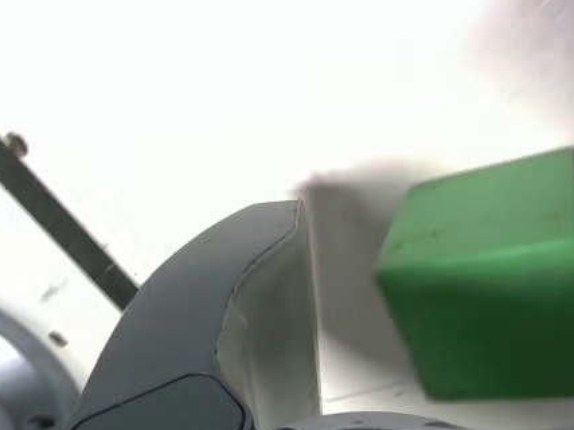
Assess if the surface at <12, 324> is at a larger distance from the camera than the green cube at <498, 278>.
yes

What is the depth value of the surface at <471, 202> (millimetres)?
roughly 115 millimetres

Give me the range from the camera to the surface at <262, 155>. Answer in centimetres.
roughly 15.1 centimetres

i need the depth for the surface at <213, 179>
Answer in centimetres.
roughly 16.1 centimetres

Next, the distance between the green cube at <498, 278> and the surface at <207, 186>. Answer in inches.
roughly 3.8 inches

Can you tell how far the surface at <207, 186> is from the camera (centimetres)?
roughly 16.4 centimetres

